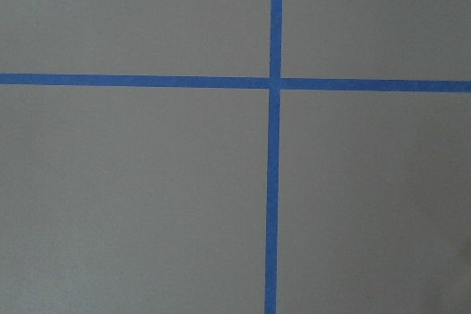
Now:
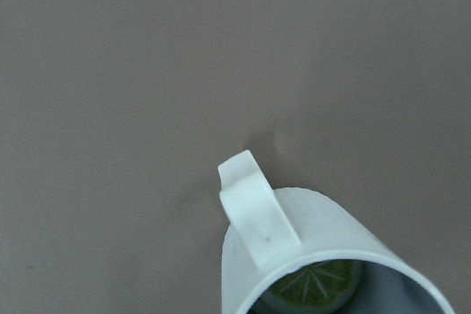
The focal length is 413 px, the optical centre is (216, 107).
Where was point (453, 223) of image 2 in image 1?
out of view
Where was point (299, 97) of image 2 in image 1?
out of view
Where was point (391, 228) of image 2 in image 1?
out of view
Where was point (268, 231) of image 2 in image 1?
out of view
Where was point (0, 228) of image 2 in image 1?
[344, 273]
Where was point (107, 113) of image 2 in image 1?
[411, 193]
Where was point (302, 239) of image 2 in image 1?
out of view
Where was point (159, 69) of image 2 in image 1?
[443, 163]
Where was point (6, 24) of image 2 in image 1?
[342, 141]
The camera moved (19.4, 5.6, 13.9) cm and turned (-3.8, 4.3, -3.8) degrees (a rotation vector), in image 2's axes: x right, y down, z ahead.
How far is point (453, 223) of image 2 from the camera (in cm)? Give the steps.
Match in image 1: out of view, so can't triangulate
Depth by eye ≈ 23.3 cm
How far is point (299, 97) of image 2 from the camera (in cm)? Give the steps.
Match in image 1: out of view, so can't triangulate
Depth by eye ≈ 22.8 cm
